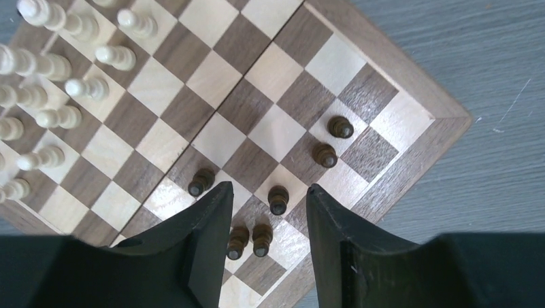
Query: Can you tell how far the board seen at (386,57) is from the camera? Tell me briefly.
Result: In camera coordinates, the board seen at (386,57) has a depth of 0.197 m.
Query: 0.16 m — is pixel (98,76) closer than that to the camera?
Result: no
